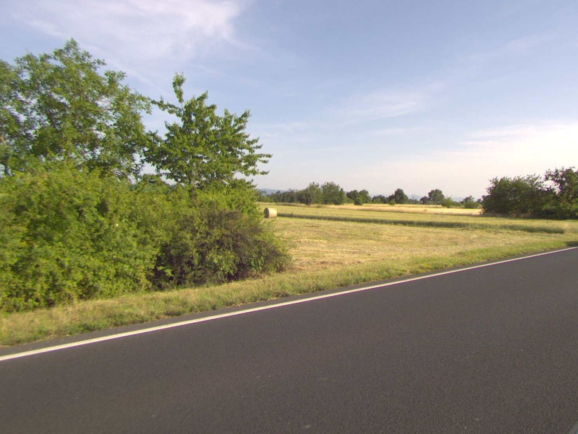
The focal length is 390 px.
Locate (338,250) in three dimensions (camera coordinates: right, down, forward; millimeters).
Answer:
(2430, 1565, 18913)

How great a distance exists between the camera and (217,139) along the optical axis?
16862 mm

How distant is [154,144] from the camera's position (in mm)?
16082

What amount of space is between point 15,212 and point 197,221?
11.2 feet

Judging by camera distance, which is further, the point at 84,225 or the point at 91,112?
the point at 91,112

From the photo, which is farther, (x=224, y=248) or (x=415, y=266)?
(x=415, y=266)

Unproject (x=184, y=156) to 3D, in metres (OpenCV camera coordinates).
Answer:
(-4.23, -2.36, 15.73)

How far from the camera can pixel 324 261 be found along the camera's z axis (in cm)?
1421

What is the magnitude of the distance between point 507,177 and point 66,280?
78852mm

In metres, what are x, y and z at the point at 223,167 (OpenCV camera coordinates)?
(-2.72, -1.96, 16.07)

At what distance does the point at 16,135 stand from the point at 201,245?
1421cm

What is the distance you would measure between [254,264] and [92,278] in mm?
3506

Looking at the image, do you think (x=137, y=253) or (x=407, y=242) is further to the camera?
(x=407, y=242)

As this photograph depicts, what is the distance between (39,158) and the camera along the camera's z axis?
51.3 feet

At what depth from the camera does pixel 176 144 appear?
16008 mm

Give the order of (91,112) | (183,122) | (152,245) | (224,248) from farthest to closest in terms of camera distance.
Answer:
(91,112) → (183,122) → (224,248) → (152,245)

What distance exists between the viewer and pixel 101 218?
797 centimetres

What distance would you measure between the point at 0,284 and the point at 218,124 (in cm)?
1293

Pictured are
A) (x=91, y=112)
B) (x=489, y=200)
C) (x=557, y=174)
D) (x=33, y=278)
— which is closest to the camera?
(x=33, y=278)

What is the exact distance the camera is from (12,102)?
14965 millimetres

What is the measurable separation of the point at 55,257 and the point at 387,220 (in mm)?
42274

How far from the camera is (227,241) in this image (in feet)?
30.1

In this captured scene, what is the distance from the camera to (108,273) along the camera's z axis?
7.22m
